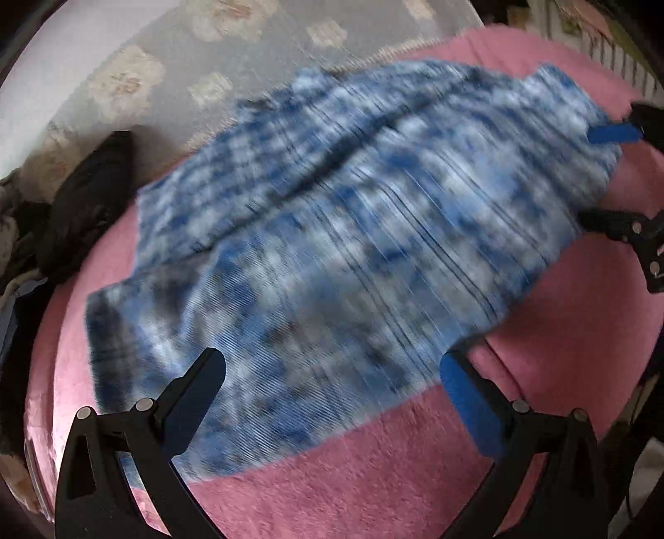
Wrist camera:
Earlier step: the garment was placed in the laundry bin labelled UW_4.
Query: In this image, which is closer: pixel 480,348 or pixel 214,86?
Result: Pixel 480,348 sits closer.
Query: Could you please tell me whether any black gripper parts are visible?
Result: Yes, they are.
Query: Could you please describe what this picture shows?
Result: A checked blue and white garment lies partly folded on a soft pink surface, with black gripper fingers around it, a floral fabric behind it and dark cloth to the left.
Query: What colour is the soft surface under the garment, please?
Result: Pink.
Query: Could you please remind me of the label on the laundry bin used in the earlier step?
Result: The laundry bin was labelled UW_4.
Query: Has pixel 438,242 got more than 6 centimeters of space between it and the camera?
Result: yes
Query: Is the separation between the pink bed cover at 372,490 and the camera under 20 centimeters?
Result: yes
Query: The blue-and-white plaid shirt at 333,232 — depth? (Unit: centimetres)
Result: Depth: 18.4 centimeters.
